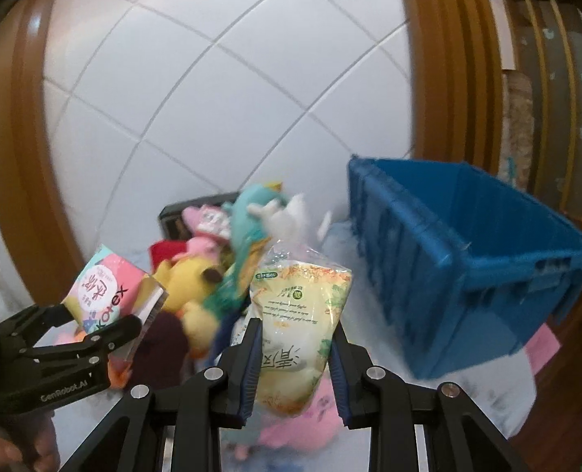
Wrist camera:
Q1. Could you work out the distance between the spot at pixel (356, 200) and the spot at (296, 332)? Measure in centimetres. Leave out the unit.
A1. 57.0

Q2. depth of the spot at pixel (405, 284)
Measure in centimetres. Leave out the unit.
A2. 33.2

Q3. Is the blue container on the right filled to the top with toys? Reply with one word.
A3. No

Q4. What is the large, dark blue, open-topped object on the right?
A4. It is an empty-looking blue storage bin.

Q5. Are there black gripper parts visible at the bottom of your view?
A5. Yes, there are.

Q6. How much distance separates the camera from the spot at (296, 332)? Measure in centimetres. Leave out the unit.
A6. 9.9

